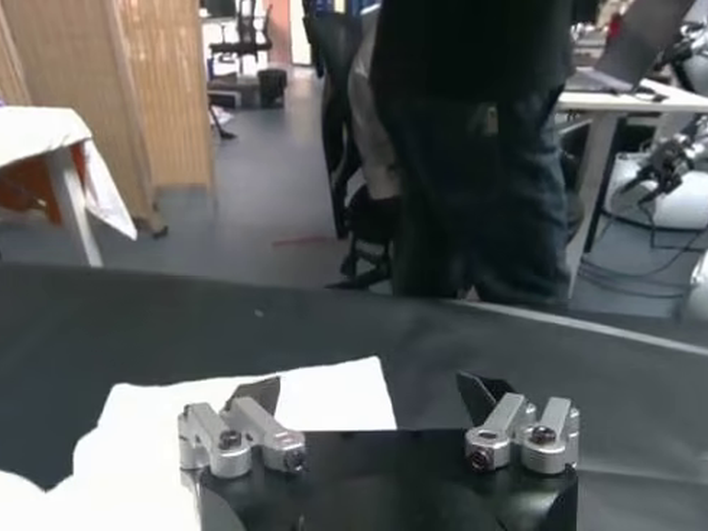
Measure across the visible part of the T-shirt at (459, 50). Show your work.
Actual size ≈ 31.0 cm
Edges: (376, 50), (570, 50)
Size in the image = 570 - 376 = 194 px
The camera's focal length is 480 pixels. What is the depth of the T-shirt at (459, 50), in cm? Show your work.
Distance from the camera = focal length * actual size / size in the image = 480 * 31.0 / 194 = 76.7 cm
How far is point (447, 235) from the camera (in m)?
0.910
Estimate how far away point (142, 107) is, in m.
2.191
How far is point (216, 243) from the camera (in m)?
2.191
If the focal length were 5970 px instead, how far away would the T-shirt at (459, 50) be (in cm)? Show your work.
Distance from the camera = focal length * actual size / size in the image = 5970 * 31.0 / 194 = 954.0 cm
